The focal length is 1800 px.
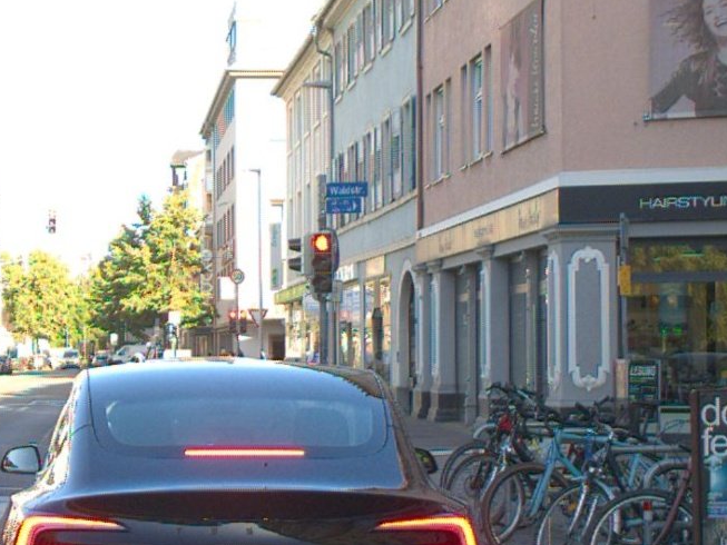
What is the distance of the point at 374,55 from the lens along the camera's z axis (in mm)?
47049

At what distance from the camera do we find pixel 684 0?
27667 millimetres

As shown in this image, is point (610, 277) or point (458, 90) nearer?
point (610, 277)

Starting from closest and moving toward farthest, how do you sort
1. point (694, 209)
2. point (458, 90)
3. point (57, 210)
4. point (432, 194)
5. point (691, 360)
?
point (694, 209), point (691, 360), point (458, 90), point (432, 194), point (57, 210)

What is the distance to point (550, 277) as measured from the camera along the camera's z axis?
2831 centimetres

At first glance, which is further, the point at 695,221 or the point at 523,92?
the point at 523,92

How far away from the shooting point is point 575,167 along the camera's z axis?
2793 centimetres

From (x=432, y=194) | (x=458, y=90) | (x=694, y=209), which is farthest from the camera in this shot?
(x=432, y=194)

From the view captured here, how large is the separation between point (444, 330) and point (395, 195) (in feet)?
20.6

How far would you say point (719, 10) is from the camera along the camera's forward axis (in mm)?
27545

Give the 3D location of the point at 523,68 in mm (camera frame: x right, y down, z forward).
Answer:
(2647, -3225, 30502)

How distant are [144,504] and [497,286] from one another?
2748 cm

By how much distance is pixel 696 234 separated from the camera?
1091 inches

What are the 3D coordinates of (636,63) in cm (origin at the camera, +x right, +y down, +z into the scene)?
(408, -299, 2780)

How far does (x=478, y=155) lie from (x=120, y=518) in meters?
29.6

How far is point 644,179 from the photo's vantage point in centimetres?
2761

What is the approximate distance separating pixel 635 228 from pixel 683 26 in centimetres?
296

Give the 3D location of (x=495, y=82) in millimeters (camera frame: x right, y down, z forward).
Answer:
(2346, -3234, 32786)

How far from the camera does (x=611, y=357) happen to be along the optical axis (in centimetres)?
2761

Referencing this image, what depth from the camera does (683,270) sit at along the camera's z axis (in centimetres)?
2778

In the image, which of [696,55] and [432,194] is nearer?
[696,55]

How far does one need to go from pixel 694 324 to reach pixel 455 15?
7702 mm

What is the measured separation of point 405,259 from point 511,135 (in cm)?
1154
